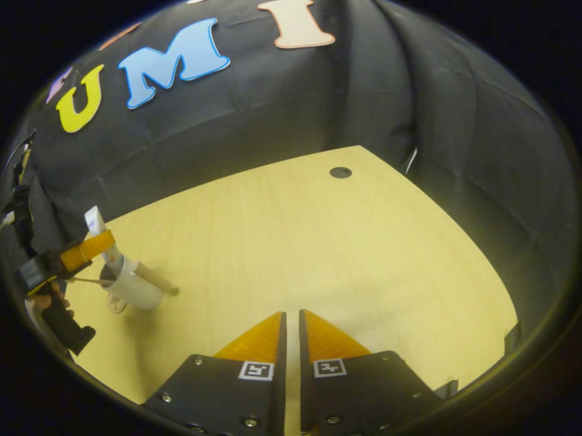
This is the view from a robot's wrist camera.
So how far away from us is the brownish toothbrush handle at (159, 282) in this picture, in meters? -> 0.247 m
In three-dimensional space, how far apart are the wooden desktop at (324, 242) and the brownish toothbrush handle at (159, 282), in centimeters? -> 29.0 cm
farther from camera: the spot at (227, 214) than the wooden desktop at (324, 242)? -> yes
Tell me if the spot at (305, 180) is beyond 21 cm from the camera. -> yes
